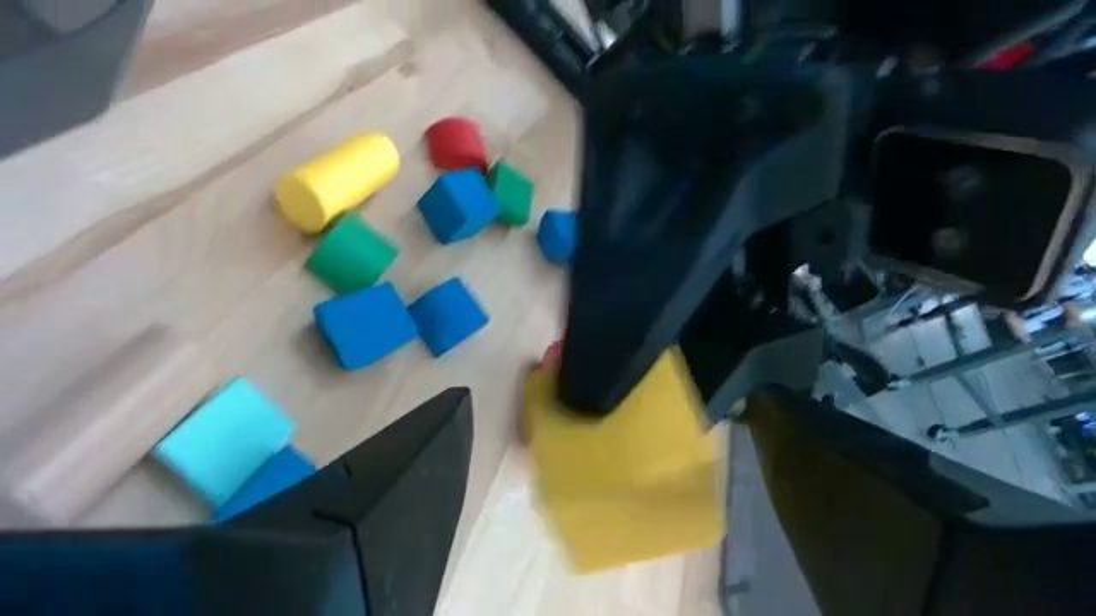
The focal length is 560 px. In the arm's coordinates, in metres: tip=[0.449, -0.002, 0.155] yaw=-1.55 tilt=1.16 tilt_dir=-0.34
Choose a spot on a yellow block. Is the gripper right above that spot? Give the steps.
Yellow block: pixel (629, 486)
Where the gripper would land: (606, 404)
Gap right in the picture: about 0.000 m
Gap up in the picture: about -0.018 m
Picture right, in the arm's axes = (cos(yaw), sin(yaw)) = (cos(-1.55), sin(-1.55)) = (0.021, -1.000)
Picture up, in the arm's axes = (-sin(yaw), cos(yaw)) = (1.000, 0.021)
Move = gap right * picture right + gap up * picture up = 0.000 * (0.021, -1.000) + (-0.018) * (1.000, 0.021) = (-0.018, 0.000) m
New position = tip + move = (0.449, -0.002) + (-0.018, 0.000) = (0.431, -0.002) m
Length of the move = sqrt((-0.018)^2 + 0.000^2) = 0.018 m
Lined up (within 0.02 m)? 0.018 < 0.02, so yes
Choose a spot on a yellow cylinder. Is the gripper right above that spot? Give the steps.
Yellow cylinder: pixel (333, 182)
Where the gripper would land: (606, 404)
Gap right in the picture: about -0.044 m
Gap up in the picture: about 0.152 m
Picture right, in the arm's axes = (cos(yaw), sin(yaw)) = (cos(-1.55), sin(-1.55)) = (0.021, -1.000)
Picture up, in the arm's axes = (-sin(yaw), cos(yaw)) = (1.000, 0.021)
Move = gap right * picture right + gap up * picture up = -0.044 * (0.021, -1.000) + 0.152 * (1.000, 0.021) = (0.151, 0.047) m
New position = tip + move = (0.449, -0.002) + (0.151, 0.047) = (0.600, 0.045) m
Length of the move = sqrt(0.151^2 + 0.047^2) = 0.158 m
Lined up (within 0.02 m)? 0.158 >= 0.02, so no
